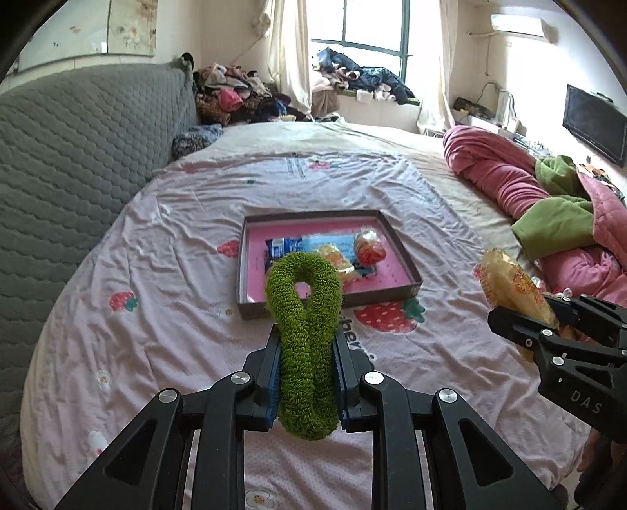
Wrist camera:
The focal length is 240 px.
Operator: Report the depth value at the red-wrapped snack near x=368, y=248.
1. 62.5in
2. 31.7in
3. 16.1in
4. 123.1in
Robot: 3
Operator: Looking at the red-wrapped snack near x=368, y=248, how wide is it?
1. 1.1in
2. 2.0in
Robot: 2
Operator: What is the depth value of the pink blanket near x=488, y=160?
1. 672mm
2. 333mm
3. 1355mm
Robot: 1
